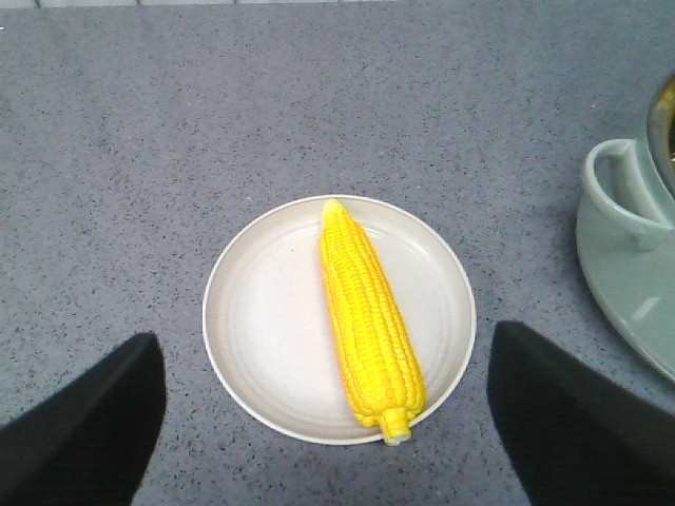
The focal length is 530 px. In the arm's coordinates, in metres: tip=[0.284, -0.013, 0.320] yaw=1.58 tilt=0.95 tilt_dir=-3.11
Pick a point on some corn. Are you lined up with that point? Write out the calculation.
Corn: pixel (381, 373)
Going straight down, the gripper lands at: (326, 495)
Error right in the image ≈ 0.034 m
Error up in the image ≈ 0.060 m
Image right, in the arm's axes = (cos(yaw), sin(yaw)) = (cos(1.58), sin(1.58)) = (-0.009, 1.000)
Image up, in the arm's axes = (-sin(yaw), cos(yaw)) = (-1.000, -0.009)
Move = error right * image right + error up * image up = 0.034 * (-0.009, 1.000) + 0.060 * (-1.000, -0.009) = (-0.060, 0.033) m
Goal = tip + move = (0.284, -0.013) + (-0.060, 0.033) = (0.224, 0.020) m
Distance to move = sqrt((-0.060)^2 + 0.033^2) = 0.068 m
Lined up (within 0.02 m)? 0.068 >= 0.02, so no
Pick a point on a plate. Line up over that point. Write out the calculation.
Plate: pixel (268, 342)
Going straight down, the gripper lands at: (326, 495)
Error right in the image ≈ -0.041 m
Error up in the image ≈ 0.098 m
Image right, in the arm's axes = (cos(yaw), sin(yaw)) = (cos(1.58), sin(1.58)) = (-0.009, 1.000)
Image up, in the arm's axes = (-sin(yaw), cos(yaw)) = (-1.000, -0.009)
Move = error right * image right + error up * image up = -0.041 * (-0.009, 1.000) + 0.098 * (-1.000, -0.009) = (-0.098, -0.042) m
Goal = tip + move = (0.284, -0.013) + (-0.098, -0.042) = (0.186, -0.055) m
Distance to move = sqrt((-0.098)^2 + (-0.042)^2) = 0.107 m
Lined up already (within 0.02 m)? 0.107 >= 0.02, so no
